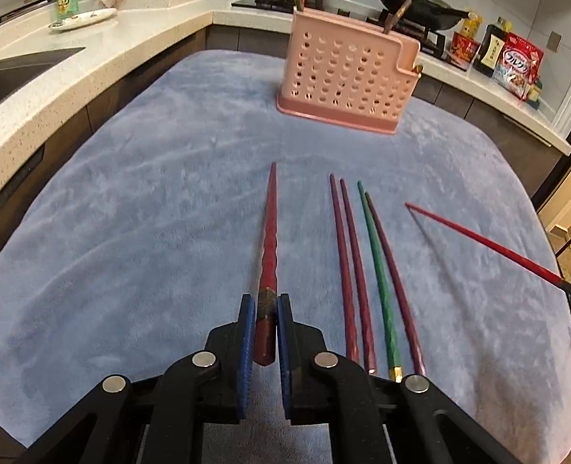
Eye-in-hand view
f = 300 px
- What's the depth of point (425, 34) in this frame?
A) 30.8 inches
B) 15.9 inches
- A)
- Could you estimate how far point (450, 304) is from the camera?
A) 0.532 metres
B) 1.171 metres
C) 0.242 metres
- C)
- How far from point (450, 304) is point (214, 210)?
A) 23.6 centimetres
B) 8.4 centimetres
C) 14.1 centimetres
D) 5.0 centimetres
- A)
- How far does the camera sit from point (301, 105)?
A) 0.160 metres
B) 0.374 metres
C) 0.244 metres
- B)
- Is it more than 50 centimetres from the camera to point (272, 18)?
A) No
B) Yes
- B)
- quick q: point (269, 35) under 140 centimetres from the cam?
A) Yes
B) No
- A)
